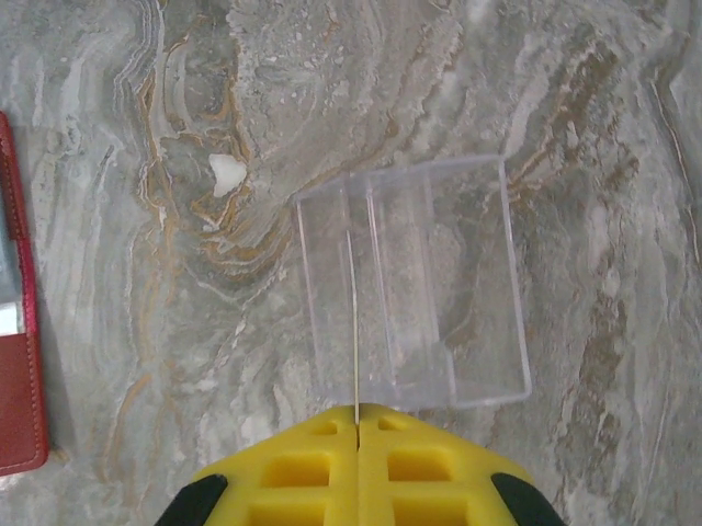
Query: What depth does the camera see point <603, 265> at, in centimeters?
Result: about 26.0 centimeters
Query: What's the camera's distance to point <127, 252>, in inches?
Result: about 8.0 inches
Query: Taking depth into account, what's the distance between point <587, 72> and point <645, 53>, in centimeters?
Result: about 4.7 centimeters
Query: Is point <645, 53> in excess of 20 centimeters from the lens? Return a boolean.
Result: true
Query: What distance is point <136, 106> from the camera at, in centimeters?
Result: about 20.5 centimeters
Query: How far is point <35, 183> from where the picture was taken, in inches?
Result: about 7.7 inches
